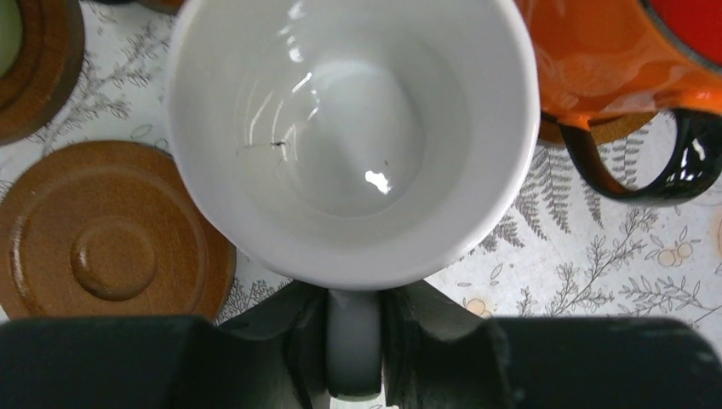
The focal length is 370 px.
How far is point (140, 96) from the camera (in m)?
0.175
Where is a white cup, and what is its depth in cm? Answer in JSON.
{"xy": [352, 106], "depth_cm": 11.8}
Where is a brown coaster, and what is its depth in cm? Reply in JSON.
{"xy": [113, 250], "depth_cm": 17.3}
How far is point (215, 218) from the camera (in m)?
0.087
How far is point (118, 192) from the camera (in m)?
0.169
